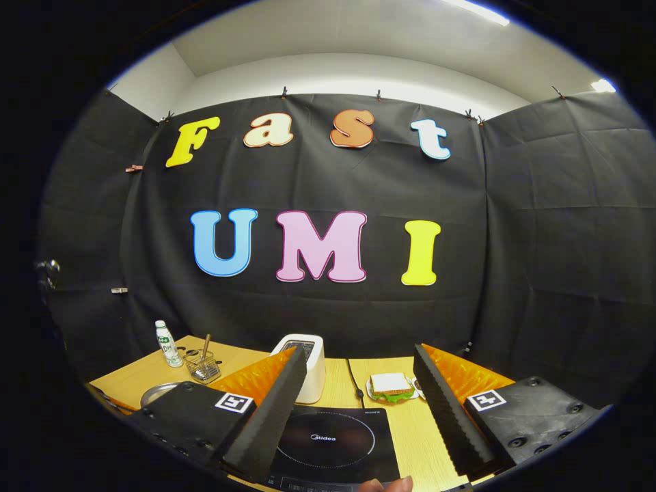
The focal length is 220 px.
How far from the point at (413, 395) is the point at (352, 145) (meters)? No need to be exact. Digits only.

1.12

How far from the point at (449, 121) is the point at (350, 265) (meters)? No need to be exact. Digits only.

1.09

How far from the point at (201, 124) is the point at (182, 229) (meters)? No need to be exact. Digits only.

0.66

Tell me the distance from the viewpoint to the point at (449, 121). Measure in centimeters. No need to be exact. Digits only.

95

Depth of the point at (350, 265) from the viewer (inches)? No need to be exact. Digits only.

36

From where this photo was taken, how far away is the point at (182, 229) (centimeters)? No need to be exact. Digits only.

90

